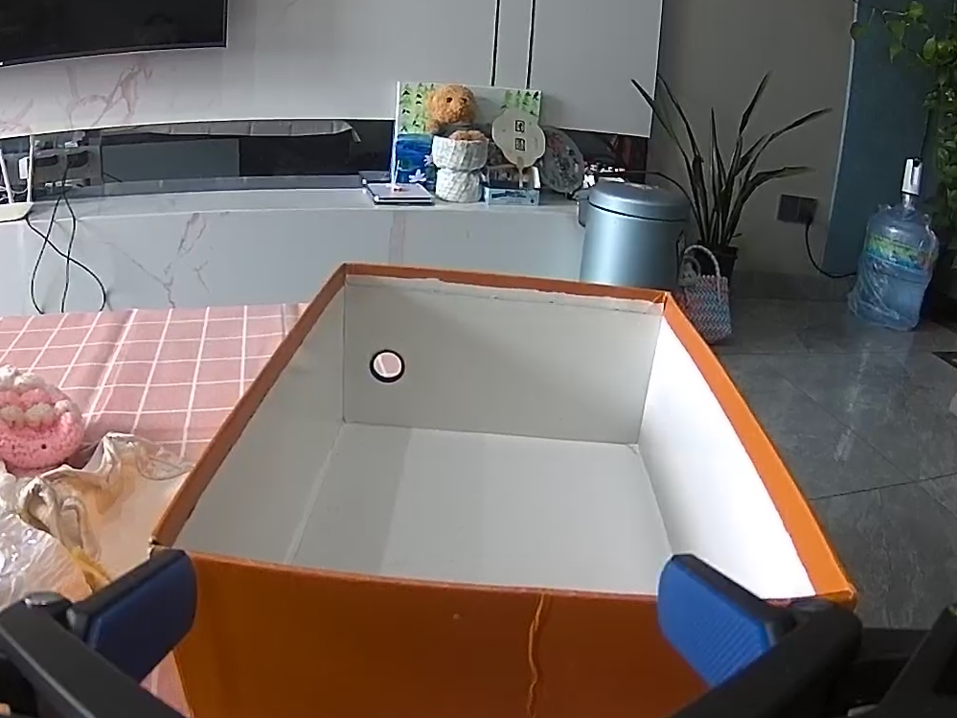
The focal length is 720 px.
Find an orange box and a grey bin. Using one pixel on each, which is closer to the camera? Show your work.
Orange box: at (433, 522), depth ≈ 40.5 cm
Grey bin: at (635, 224), depth ≈ 154.4 cm
Depths: 40.5 < 154.4
Answer: orange box
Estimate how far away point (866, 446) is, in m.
1.395
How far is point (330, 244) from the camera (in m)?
1.667
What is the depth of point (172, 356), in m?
0.608
